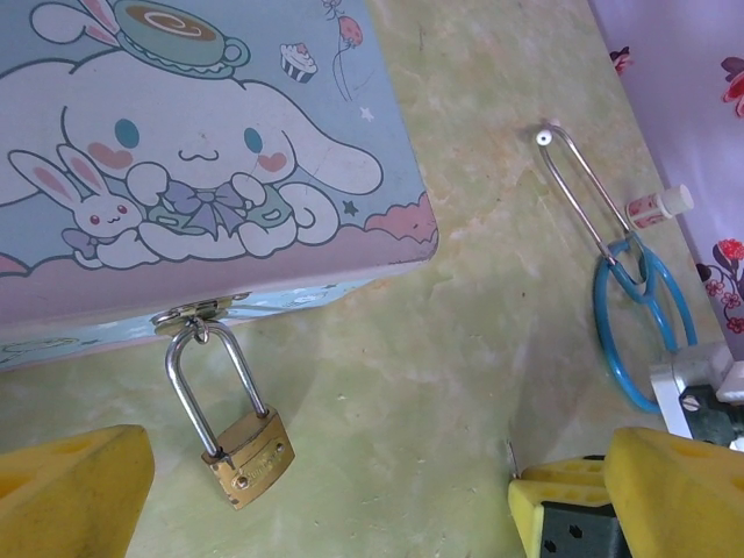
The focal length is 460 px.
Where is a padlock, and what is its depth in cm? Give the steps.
Location: (249, 456)
Edges: (194, 426), (256, 391)
Size in the image = sqrt((256 - 194)**2 + (426 - 391)**2) = 71 px
Physical size ~ 2.4 cm
Depth = focal length * physical size / size in the image = 460 * 2.4 / 71 = 15.5 cm
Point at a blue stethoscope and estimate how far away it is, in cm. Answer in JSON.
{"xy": [652, 267], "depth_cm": 43.3}
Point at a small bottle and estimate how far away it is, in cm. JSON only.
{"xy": [649, 209], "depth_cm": 44.1}
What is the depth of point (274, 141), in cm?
14.2
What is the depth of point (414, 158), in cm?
17.8
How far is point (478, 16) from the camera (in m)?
0.401
